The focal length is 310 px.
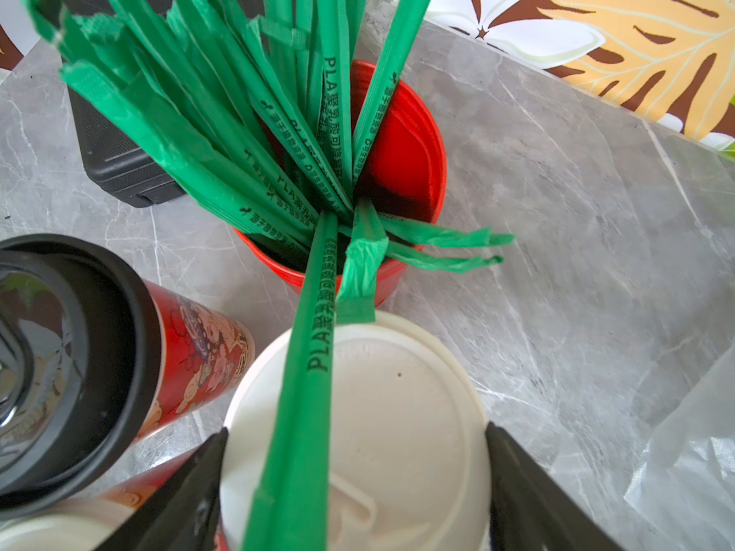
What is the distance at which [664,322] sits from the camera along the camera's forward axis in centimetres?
29.2

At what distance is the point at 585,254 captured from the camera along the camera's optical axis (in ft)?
0.99

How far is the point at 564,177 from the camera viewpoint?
1.036 feet

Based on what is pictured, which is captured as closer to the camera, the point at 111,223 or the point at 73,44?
the point at 73,44

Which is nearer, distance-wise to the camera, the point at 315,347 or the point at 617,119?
the point at 315,347

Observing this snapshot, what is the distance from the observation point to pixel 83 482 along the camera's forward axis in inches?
3.69

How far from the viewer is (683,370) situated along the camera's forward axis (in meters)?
0.28

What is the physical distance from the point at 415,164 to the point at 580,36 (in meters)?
0.29

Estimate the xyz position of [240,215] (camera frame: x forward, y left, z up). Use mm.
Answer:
(116, 49, 22)

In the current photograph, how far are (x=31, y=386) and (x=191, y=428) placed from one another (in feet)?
0.62

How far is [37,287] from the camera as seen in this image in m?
0.09

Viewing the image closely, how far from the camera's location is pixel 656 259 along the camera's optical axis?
304mm

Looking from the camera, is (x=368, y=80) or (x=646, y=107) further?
(x=646, y=107)

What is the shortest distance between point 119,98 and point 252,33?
58 millimetres

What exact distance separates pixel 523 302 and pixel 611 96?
0.828ft

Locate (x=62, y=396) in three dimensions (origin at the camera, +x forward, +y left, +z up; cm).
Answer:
(8.6, 9.1, -3.3)

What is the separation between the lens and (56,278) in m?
0.09

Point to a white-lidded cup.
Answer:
[410,405]
